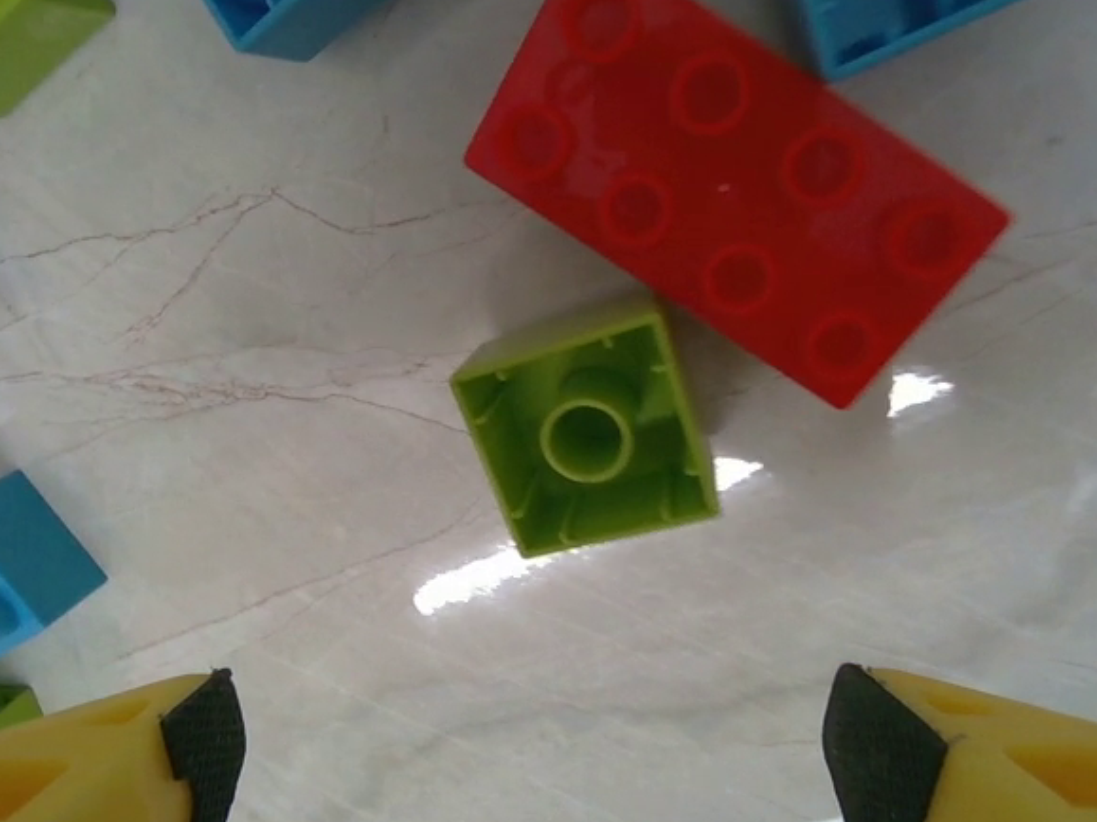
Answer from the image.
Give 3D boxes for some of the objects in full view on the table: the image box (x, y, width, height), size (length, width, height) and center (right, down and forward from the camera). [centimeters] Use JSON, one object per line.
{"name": "green toy brick", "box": [451, 295, 267, 262], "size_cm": [3.3, 3.2, 2.3], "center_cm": [0.7, 0.1, 11.8]}

